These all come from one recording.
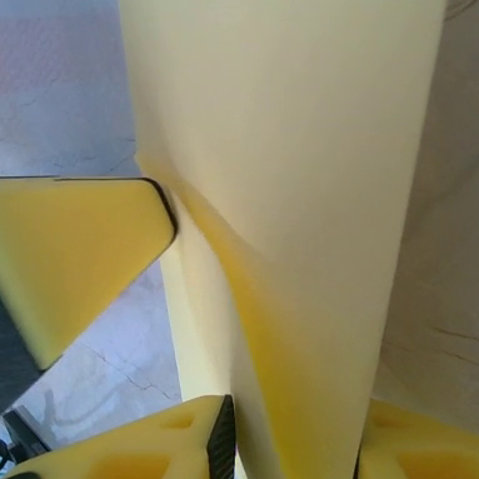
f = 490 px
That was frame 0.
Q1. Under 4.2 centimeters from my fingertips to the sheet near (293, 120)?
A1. nope

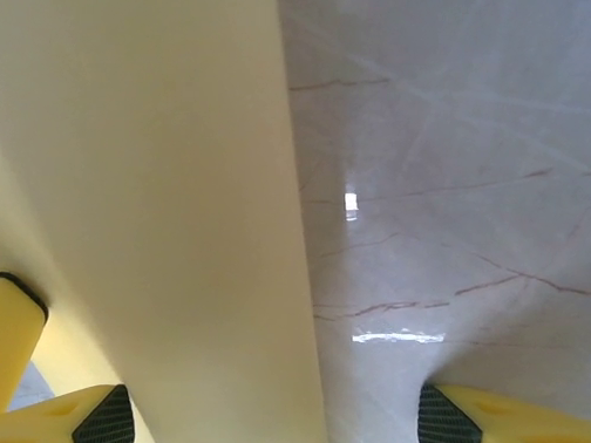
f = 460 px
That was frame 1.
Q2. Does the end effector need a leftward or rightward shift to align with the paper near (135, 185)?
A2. left

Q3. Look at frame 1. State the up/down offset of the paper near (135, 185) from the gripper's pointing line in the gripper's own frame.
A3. up 4.5 centimeters

